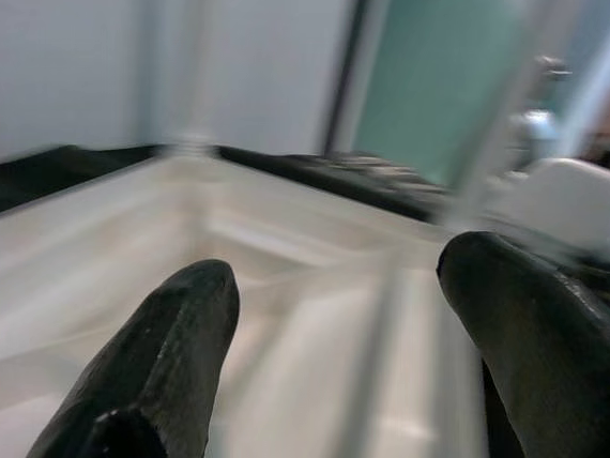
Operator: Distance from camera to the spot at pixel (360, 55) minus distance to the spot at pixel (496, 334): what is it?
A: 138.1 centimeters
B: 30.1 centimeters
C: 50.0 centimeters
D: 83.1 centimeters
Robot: D
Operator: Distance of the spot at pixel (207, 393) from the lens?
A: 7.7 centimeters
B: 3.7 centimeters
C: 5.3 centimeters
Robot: A
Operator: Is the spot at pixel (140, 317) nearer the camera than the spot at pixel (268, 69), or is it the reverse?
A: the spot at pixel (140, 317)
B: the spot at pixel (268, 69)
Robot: A
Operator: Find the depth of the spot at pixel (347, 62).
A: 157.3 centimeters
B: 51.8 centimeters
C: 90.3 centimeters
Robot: C
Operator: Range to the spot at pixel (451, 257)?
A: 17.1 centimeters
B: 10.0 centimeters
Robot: B
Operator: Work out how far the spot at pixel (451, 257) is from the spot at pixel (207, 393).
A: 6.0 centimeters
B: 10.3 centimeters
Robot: A
